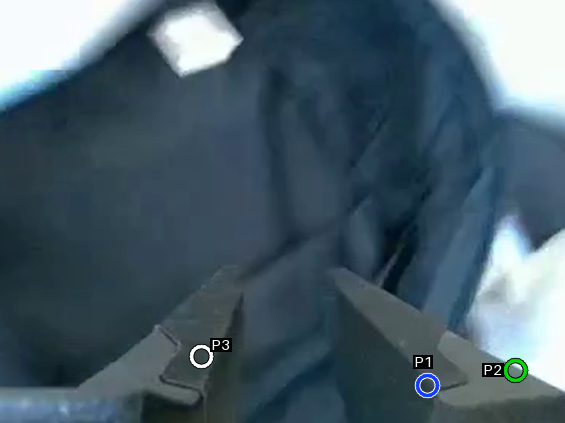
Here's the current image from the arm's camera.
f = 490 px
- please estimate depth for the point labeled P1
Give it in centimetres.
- 6.4 cm
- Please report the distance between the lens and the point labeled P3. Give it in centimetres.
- 6.4 cm
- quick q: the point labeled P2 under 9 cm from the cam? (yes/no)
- yes
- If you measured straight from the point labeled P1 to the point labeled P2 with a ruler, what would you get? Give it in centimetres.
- 1.2 cm
